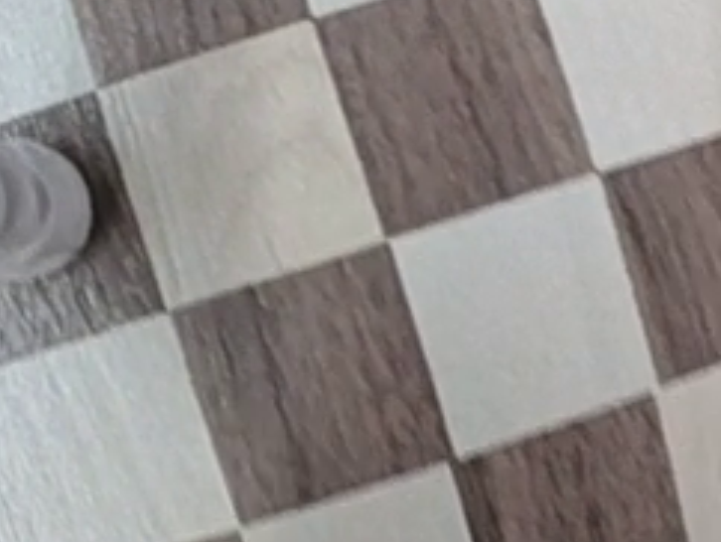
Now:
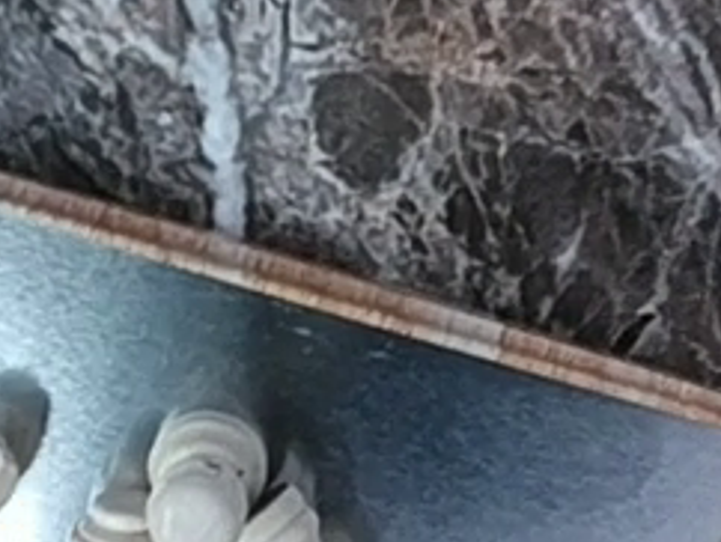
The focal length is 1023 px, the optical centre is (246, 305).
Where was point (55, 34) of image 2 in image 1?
out of view
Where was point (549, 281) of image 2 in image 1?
out of view
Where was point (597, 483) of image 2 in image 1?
out of view
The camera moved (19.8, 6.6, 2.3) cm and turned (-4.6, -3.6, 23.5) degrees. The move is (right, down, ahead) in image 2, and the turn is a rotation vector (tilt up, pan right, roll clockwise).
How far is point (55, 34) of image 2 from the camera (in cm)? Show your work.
In image 1: out of view, so can't triangulate
Estimated depth ≈ 13.6 cm
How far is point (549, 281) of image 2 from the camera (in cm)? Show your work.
In image 1: out of view, so can't triangulate
Estimated depth ≈ 13.9 cm
